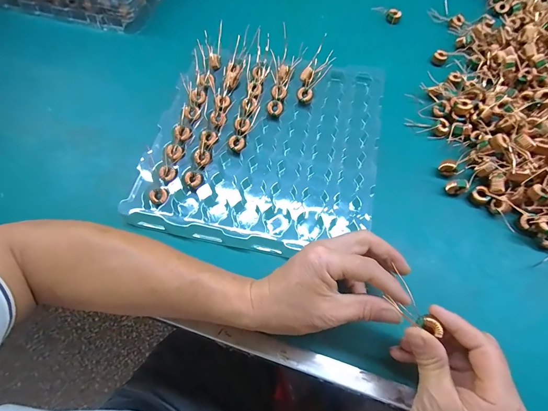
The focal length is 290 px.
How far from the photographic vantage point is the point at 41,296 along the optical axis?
0.268 m

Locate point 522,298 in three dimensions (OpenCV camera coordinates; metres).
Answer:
(0.262, 0.098, 0.307)

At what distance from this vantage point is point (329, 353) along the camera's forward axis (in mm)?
291

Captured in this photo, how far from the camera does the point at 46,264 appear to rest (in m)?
0.244

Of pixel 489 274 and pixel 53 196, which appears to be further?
pixel 53 196

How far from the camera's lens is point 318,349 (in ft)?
0.954

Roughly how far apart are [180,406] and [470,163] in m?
0.478

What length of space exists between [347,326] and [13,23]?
73.7 cm

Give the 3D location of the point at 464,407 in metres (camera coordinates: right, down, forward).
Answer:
(0.136, 0.145, 0.209)

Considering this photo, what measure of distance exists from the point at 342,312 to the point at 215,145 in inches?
9.92

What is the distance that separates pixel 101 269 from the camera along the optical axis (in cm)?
25.7

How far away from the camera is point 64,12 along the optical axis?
1.633 ft

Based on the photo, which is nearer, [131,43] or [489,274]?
[489,274]

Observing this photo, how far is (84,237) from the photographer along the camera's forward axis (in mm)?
268

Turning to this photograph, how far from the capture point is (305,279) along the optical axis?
24.2cm

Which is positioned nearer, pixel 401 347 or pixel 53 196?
pixel 401 347

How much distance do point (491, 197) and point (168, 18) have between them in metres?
0.558

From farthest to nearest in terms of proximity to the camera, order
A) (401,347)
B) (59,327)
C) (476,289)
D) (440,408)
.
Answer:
(59,327)
(476,289)
(401,347)
(440,408)

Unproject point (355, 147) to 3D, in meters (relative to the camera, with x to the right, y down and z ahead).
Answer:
(0.106, -0.076, 0.380)

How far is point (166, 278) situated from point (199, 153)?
0.168 m

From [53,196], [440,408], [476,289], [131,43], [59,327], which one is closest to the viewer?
[440,408]

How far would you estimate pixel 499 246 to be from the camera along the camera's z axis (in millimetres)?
332

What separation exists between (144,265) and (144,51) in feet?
1.385
